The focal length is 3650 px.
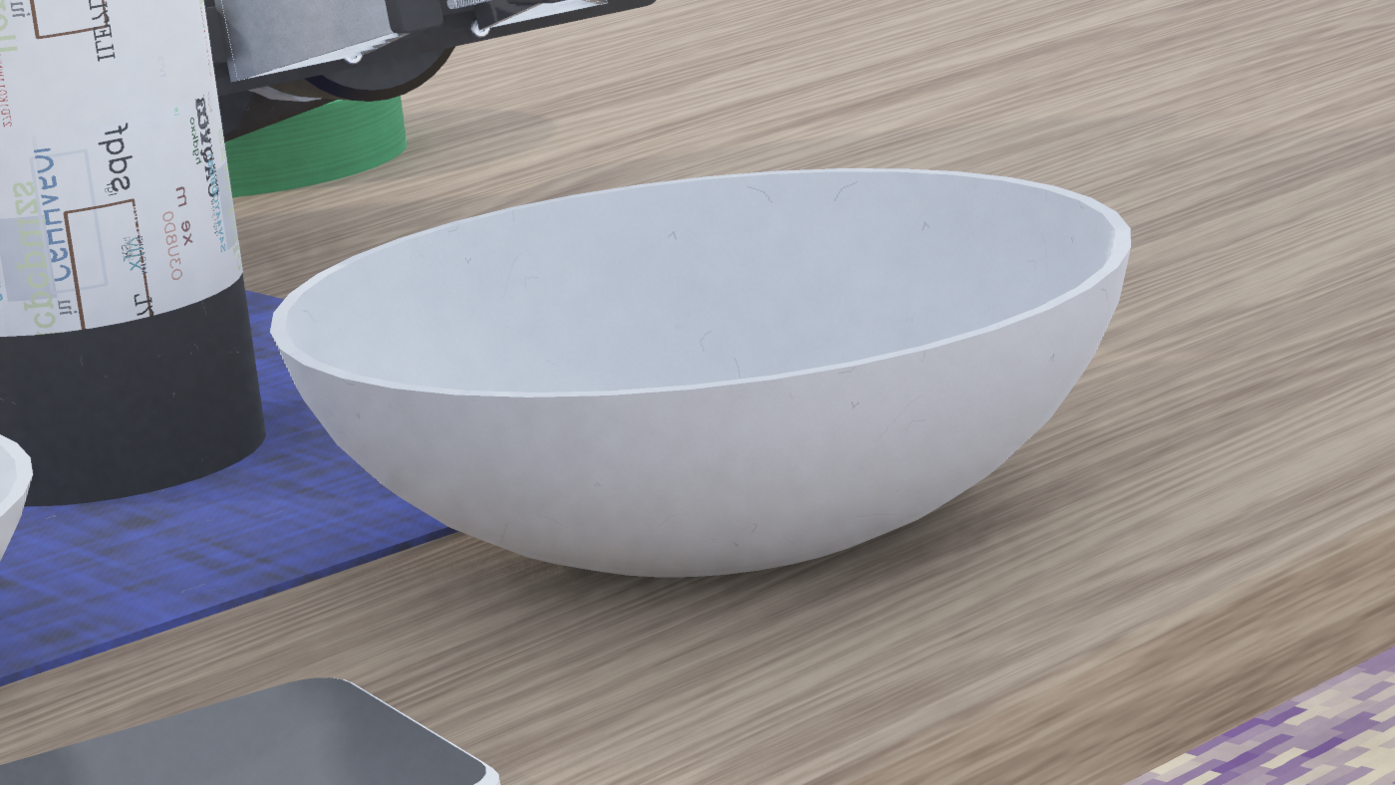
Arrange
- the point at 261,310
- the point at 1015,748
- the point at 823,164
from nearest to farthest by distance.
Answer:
the point at 1015,748
the point at 261,310
the point at 823,164

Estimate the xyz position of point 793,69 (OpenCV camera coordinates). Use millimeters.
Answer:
(33, -109, 1234)

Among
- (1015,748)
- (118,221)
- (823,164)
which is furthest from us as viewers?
(823,164)

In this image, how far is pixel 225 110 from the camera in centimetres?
101.7

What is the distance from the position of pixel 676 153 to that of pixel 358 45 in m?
0.26

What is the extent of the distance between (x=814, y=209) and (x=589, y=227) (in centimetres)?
5.1

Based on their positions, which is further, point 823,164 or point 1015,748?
point 823,164

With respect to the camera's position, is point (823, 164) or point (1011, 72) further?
point (1011, 72)

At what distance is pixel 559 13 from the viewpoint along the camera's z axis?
92.5 cm

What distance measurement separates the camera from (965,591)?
27.85 inches

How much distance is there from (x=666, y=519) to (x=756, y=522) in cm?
1.7

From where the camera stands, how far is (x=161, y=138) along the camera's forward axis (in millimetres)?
812

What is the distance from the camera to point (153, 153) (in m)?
0.81

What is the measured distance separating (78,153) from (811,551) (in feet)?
0.66

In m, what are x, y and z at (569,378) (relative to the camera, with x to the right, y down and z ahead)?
(-0.029, -0.003, 0.814)

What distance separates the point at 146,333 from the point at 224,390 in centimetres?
2.7

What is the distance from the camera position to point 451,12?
2.972 feet

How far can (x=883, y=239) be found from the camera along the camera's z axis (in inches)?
32.26

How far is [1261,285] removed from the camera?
902mm

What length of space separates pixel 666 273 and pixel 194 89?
114 millimetres

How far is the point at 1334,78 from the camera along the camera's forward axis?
112.7 cm

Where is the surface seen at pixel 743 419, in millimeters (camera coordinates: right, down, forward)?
(8, 5, 669)

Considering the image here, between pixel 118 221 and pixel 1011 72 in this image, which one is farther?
pixel 1011 72
